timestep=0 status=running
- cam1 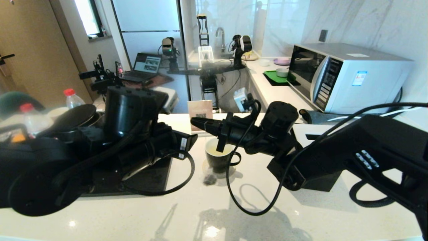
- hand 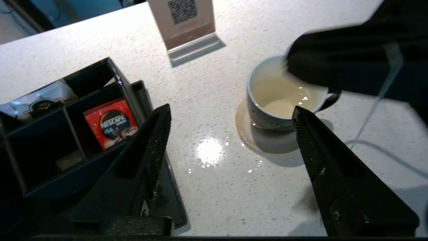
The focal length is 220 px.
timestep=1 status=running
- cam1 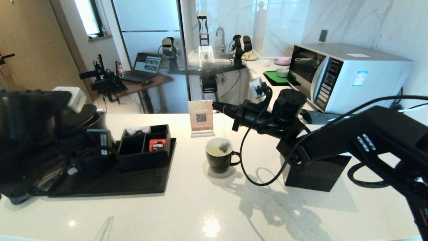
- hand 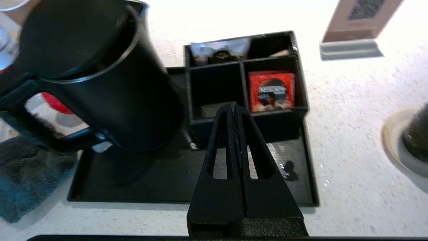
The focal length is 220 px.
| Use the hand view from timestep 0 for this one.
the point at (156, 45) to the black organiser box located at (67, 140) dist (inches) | 9.3 |
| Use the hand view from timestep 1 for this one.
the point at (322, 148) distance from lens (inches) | 13.4 |
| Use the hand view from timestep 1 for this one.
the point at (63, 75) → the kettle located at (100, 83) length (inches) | 1.3 |
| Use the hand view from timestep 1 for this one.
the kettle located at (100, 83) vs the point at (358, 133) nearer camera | kettle located at (100, 83) |
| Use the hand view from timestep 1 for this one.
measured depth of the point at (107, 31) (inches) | 8.7 |
